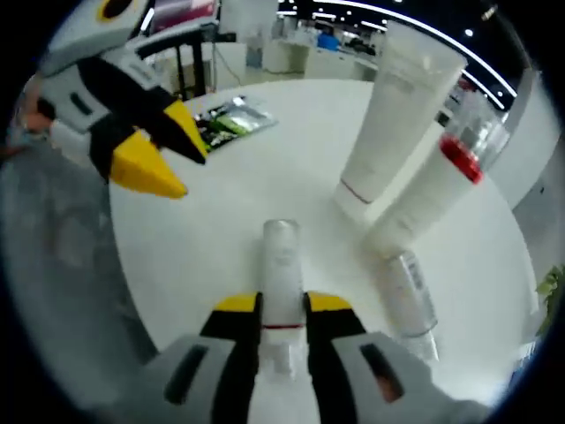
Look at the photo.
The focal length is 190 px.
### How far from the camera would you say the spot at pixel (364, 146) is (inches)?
5.3 in

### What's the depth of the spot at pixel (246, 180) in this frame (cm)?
20.2 cm

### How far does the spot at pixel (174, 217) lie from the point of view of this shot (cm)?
16.3 cm

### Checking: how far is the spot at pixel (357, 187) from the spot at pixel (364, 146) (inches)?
1.6 in

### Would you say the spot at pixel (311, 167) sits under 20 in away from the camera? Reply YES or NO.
YES

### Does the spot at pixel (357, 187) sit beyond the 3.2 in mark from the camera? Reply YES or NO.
YES

